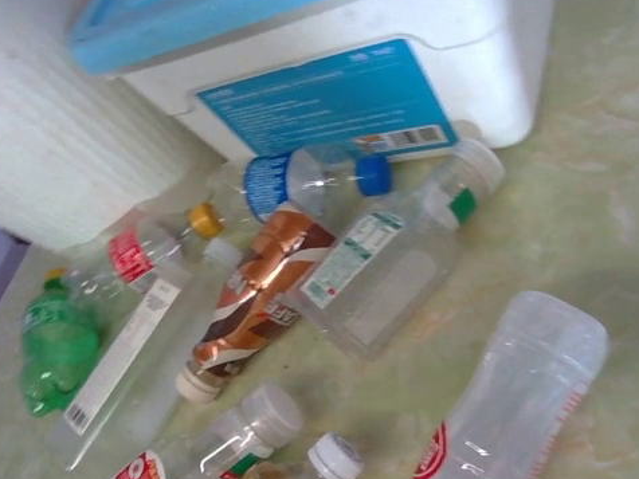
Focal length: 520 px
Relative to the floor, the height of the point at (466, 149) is 4.6 centimetres.
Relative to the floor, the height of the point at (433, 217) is 4.3 centimetres.
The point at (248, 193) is 5.2 centimetres above the floor.
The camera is 29.4 centimetres above the floor.
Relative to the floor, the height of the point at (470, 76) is 7.9 centimetres.
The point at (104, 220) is 6.4 centimetres above the floor.
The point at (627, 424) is 0.0 centimetres above the floor.
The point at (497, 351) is 5.4 centimetres above the floor.
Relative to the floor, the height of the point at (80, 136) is 12.9 centimetres.
